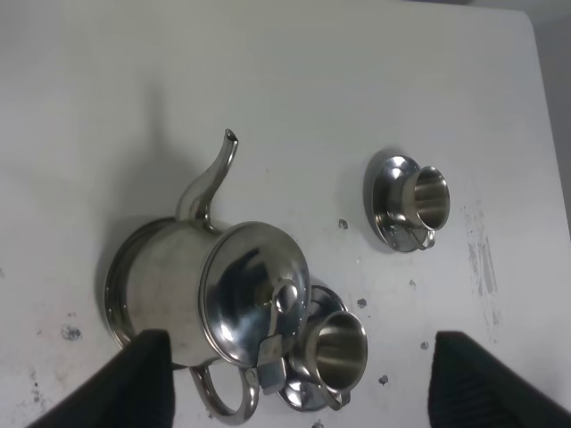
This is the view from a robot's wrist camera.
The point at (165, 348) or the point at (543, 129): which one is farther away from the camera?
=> The point at (543, 129).
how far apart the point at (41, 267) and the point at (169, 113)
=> It comes to 127 mm.
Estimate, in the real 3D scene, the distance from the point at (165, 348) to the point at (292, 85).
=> About 355 mm apart.
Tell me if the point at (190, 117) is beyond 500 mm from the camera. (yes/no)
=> no
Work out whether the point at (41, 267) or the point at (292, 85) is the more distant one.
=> The point at (292, 85), by depth.
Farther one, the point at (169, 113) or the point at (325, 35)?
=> I think the point at (325, 35).
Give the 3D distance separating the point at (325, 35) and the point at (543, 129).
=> Roughly 451 mm in a straight line.
